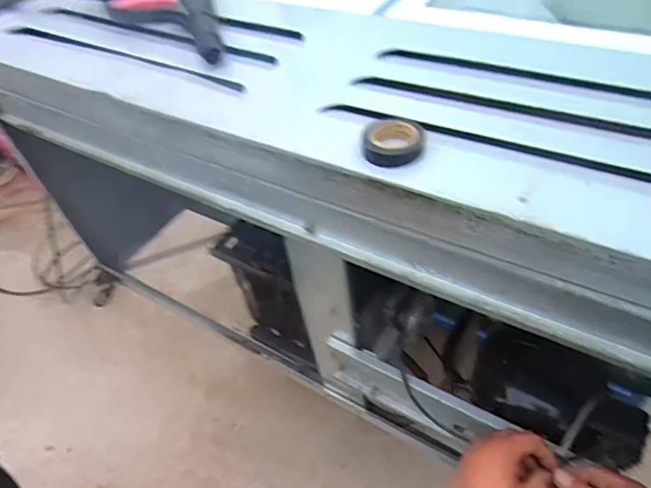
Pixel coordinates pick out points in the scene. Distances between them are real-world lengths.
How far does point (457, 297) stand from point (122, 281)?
851mm

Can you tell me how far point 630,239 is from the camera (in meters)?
0.43

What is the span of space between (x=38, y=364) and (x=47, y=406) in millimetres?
204

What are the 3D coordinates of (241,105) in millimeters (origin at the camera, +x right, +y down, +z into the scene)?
(-95, -157, 543)

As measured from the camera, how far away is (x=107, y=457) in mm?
1481

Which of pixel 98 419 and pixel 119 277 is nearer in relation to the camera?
pixel 119 277

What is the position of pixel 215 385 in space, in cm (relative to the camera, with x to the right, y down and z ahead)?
(-37.8, 48.3, 163.2)

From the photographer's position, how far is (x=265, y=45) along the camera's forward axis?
627 millimetres

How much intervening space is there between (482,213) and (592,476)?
31.8cm

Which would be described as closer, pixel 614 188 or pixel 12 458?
pixel 614 188

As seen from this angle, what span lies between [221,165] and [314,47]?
20.1 centimetres

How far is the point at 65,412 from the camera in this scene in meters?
1.57

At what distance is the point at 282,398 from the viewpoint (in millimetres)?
1583

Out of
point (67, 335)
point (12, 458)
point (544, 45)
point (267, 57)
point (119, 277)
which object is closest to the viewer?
point (544, 45)

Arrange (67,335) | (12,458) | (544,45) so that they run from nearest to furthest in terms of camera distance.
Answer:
(544,45), (12,458), (67,335)

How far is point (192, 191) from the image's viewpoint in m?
0.60

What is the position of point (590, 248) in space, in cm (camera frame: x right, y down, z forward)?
(19.7, 0.3, 35.3)

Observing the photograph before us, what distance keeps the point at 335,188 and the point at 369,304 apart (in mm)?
302

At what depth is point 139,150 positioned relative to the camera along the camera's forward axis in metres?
0.62

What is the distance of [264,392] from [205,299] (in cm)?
38.5

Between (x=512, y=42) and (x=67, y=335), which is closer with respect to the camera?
(x=512, y=42)

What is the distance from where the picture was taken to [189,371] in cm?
166.5

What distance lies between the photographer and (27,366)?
5.634 ft
